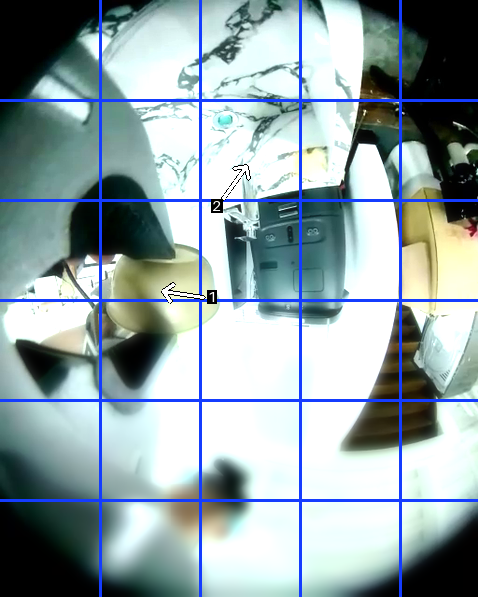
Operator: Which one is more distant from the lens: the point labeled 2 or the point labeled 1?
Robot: Probably the point labeled 2.
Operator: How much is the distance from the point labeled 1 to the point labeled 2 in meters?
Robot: About 0.35 m, straight-line.
